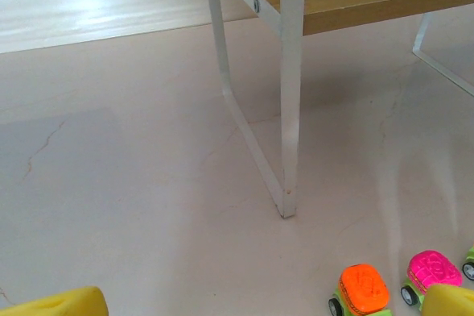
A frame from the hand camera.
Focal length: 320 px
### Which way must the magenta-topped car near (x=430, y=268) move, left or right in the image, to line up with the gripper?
left

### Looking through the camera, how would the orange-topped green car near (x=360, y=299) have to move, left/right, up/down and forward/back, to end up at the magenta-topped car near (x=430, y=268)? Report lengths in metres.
right 0.05, up 0.01 and forward 0.01

